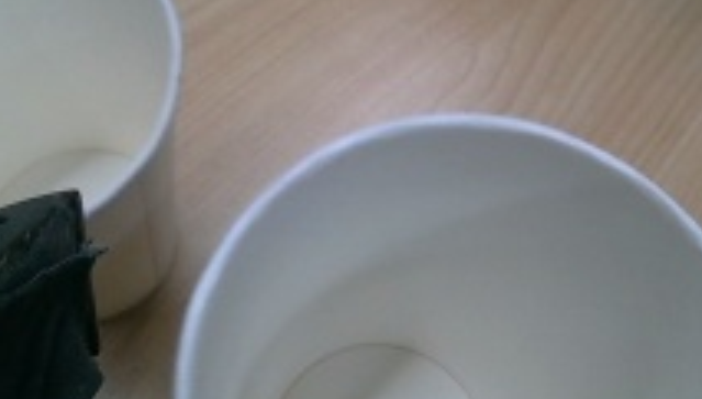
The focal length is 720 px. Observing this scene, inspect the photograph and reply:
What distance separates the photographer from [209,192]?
22.2cm

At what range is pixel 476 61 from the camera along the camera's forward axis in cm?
25.7

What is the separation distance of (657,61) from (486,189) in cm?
16.6

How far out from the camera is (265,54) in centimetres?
24.6

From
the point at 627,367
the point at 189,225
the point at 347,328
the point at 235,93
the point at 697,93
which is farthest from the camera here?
the point at 697,93

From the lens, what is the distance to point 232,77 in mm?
241

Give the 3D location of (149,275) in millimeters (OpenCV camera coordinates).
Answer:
(-54, 21, 195)

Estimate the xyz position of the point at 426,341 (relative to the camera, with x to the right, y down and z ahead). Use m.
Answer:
(0.021, 0.040, 0.198)

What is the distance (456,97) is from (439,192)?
11.5 cm

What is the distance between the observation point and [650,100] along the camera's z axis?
25.9cm

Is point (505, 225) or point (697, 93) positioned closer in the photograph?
point (505, 225)

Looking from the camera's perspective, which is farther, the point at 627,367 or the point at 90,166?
the point at 90,166

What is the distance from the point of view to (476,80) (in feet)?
0.829

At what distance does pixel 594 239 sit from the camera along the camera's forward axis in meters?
0.135

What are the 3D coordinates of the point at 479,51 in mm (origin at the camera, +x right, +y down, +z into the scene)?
(47, -54, 258)

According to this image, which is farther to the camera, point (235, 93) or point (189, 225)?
point (235, 93)

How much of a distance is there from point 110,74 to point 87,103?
2.0 cm

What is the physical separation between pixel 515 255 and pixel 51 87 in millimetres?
128

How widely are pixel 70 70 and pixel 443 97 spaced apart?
4.79 inches

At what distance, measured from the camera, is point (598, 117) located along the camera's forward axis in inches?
9.94

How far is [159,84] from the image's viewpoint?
157 mm

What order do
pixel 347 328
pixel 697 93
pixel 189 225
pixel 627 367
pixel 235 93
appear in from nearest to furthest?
pixel 627 367, pixel 347 328, pixel 189 225, pixel 235 93, pixel 697 93

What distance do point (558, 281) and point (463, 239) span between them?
0.022 meters
